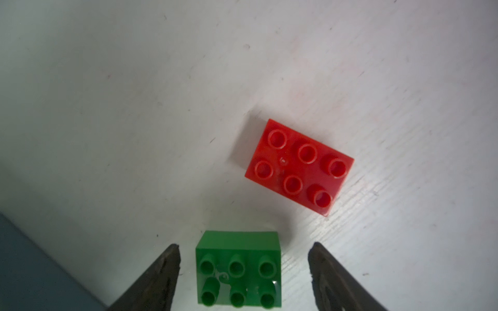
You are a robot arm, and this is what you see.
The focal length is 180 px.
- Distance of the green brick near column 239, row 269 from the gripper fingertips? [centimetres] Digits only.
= 0.9
